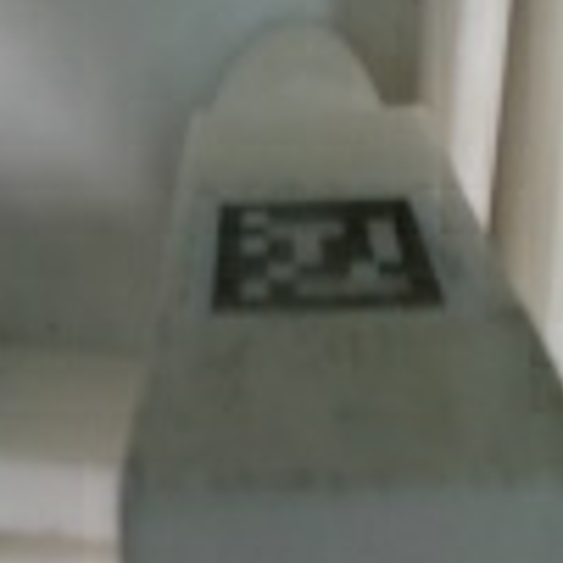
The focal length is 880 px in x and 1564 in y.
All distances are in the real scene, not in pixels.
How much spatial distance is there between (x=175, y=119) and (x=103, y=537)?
0.041 m

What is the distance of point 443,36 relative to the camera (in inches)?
5.31

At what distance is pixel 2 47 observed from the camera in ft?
0.469

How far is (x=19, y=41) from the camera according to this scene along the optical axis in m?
0.143

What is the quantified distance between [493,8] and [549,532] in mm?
72

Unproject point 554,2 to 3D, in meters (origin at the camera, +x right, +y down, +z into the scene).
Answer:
(0.038, -0.022, 0.122)

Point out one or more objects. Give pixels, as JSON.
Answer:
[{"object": "leg", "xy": [331, 448]}]

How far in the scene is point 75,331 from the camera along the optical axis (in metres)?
0.152

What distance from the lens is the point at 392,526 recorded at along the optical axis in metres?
0.061

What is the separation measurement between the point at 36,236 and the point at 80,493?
0.031m

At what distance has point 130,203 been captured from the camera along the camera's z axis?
14.9cm

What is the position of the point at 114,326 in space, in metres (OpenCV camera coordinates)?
(-0.029, 0.004, 0.152)

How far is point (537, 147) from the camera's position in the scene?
12.5 centimetres

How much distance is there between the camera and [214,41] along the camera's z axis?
145mm

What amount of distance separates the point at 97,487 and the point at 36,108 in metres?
0.039
